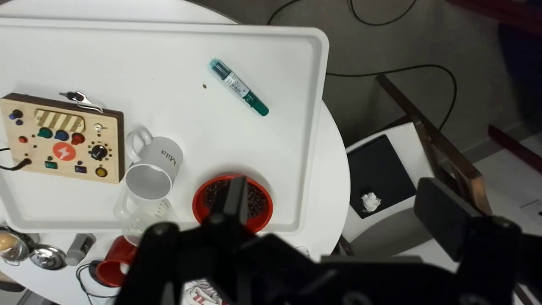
Operator: Not the pixel distance, the real one: how far is pixel (x=360, y=43) from pixel (x=22, y=203) in inches? Roughly is fine.
Robot: 48 inches.
Operator: Not the pixel distance, the real one: how far is pixel (x=358, y=220) from pixel (x=91, y=105) in inches? Roughly is fine.
Robot: 38 inches.
Operator: Not the pixel distance, the real one: how far is pixel (x=79, y=276) from pixel (x=228, y=151) in inches? Roughly is fine.
Robot: 21 inches.
Operator: Now determine: pixel (x=228, y=151) or pixel (x=79, y=276), which is farther from the camera?
Robot: Pixel (x=79, y=276).
Operator: depth from camera for pixel (x=91, y=105)
Measure in inches. Roughly is fine.
Robot: 22 inches.
Operator: Estimate the camera's range to pixel (x=358, y=220). Measure in inches. Roughly is fine.
Robot: 47 inches.
